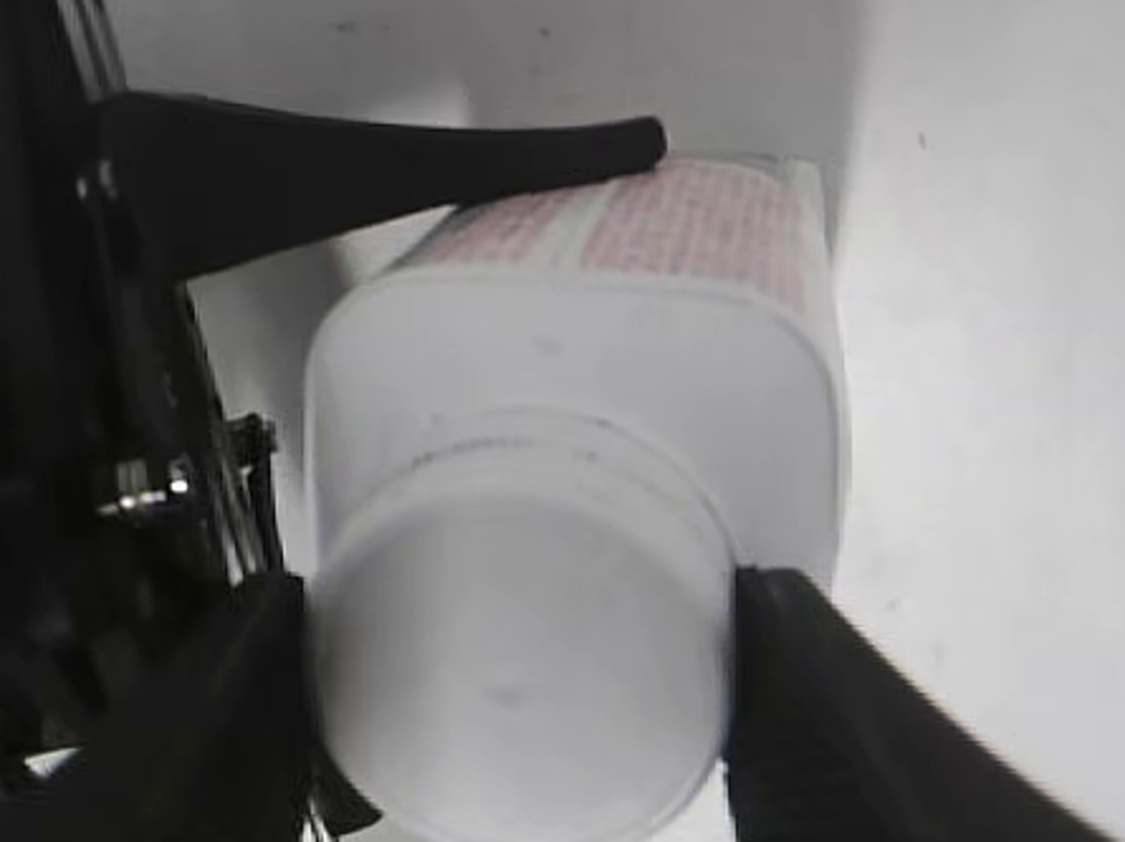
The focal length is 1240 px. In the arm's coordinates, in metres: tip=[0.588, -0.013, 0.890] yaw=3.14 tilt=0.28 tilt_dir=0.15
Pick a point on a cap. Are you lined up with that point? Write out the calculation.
Cap: pixel (519, 691)
Going straight down, the gripper lands at: (524, 664)
Gap right in the picture ≈ 0.004 m
Gap up in the picture ≈ 0.010 m (measured in the arm's xy plane; from this camera angle, the point appears below the landing spot)
Picture right, in the arm's axes = (cos(yaw), sin(yaw)) = (cos(3.14), sin(3.14)) = (-1.000, 0.002)
Picture up, in the arm's axes = (-sin(yaw), cos(yaw)) = (-0.002, -1.000)
Move = gap right × picture right + gap up × picture up = 0.004 × (-1.000, 0.002) + 0.010 × (-0.002, -1.000) = (-0.004, -0.010) m
Goal = tip + move = (0.588, -0.013) + (-0.004, -0.010) = (0.584, -0.023) m
Length of the move = √((-0.004)² + (-0.010)²) = 0.011 m
Lined up (within 0.02 m)? 0.011 < 0.02, so yes
